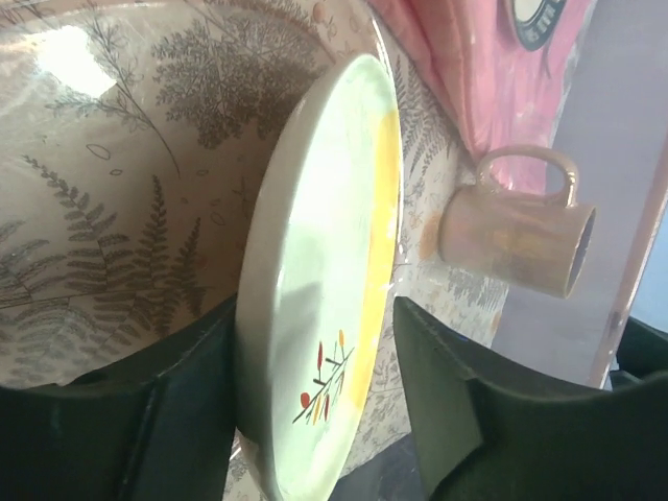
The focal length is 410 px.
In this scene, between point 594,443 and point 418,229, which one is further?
point 418,229

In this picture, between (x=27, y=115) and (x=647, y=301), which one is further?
(x=647, y=301)

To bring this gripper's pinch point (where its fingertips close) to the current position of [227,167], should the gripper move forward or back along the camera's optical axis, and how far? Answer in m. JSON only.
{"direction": "forward", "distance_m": 0.039}

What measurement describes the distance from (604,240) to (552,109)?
249 mm

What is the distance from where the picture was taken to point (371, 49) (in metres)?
0.243

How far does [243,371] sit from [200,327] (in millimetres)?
19

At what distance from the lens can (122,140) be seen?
15.0 centimetres

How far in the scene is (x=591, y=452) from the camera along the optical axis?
4.5cm

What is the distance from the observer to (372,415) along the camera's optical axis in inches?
15.43

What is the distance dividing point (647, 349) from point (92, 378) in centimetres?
50.3

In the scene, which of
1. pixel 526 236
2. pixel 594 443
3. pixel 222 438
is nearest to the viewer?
pixel 594 443

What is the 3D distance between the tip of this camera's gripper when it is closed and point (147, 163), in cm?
8.7

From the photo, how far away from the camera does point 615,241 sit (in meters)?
0.635

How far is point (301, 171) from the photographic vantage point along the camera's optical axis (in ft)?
0.366

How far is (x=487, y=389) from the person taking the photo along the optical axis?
0.065 meters

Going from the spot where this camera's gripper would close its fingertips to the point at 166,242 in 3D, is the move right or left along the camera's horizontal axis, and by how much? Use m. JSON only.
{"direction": "left", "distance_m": 0.067}

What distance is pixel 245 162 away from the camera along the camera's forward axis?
196 millimetres

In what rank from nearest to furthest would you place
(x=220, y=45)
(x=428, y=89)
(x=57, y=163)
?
(x=57, y=163) < (x=220, y=45) < (x=428, y=89)

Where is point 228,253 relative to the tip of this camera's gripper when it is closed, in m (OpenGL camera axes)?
(-0.047, 0.019, -0.053)

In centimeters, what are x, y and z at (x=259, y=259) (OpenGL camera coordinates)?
(-1.8, -0.1, -10.8)

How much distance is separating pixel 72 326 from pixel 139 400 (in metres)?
0.115

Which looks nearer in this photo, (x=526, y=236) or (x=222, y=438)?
(x=222, y=438)

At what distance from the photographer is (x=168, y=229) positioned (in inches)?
6.85

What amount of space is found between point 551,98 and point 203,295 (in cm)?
53.0

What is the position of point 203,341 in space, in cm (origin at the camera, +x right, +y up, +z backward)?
(-2.9, -2.1, -9.8)

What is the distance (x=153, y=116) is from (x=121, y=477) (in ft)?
0.435

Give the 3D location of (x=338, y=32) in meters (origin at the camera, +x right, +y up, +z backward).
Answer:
(0.007, 0.120, -0.220)
